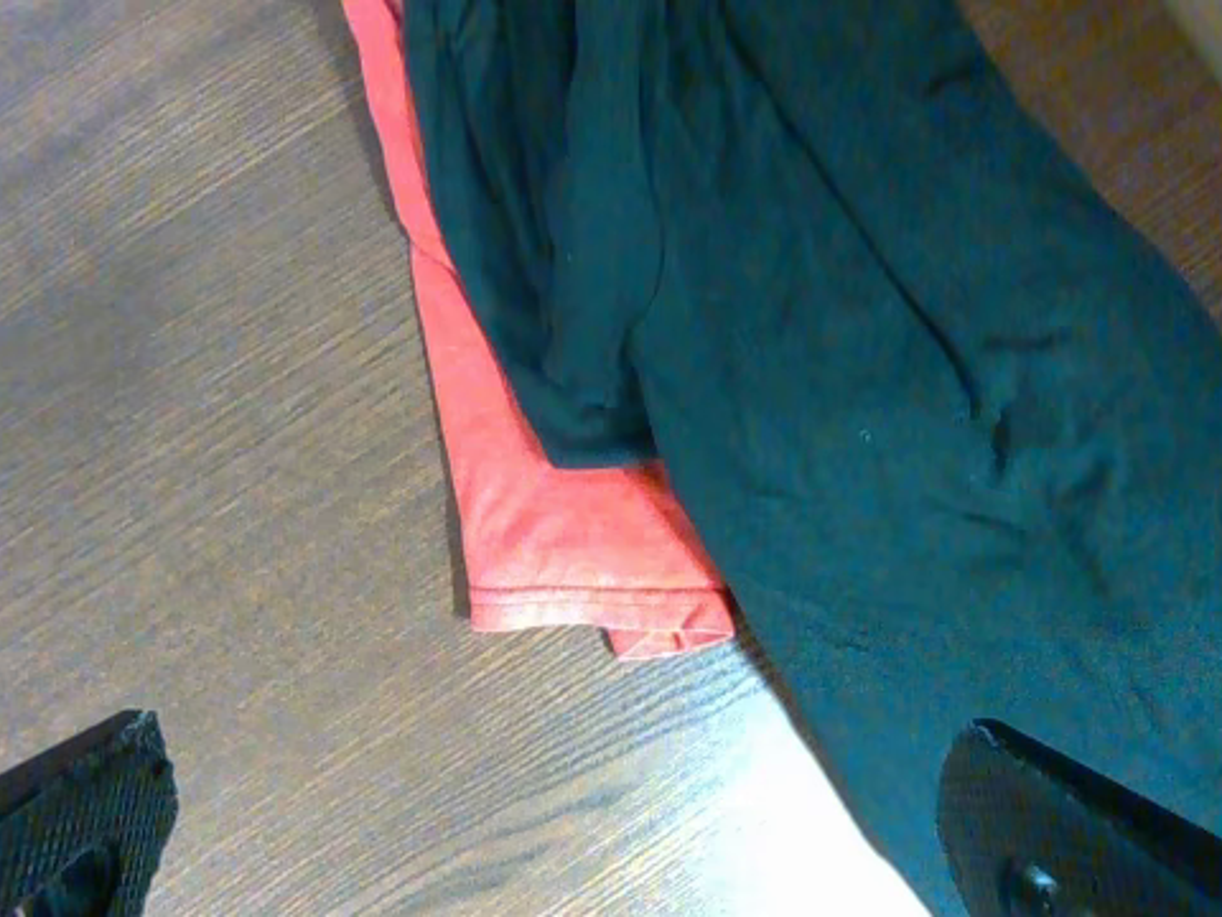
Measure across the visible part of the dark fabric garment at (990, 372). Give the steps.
True span ≈ 19.8 cm
Endpoints: (731, 587), (1145, 244)
Span in the image = √((1145 − 731)² + (587 − 244)²) = 538 px
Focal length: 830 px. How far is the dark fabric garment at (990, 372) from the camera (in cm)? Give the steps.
Depth = focal length × true span / span in the image = 830 × 19.8 / 538 = 30.5 cm
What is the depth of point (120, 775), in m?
0.08
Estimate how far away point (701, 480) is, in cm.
28.3
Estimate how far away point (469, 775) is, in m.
0.30
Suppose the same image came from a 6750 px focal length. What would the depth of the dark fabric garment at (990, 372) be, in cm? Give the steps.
Depth = focal length × true span / span in the image = 6750 × 19.8 / 538 = 248.4 cm
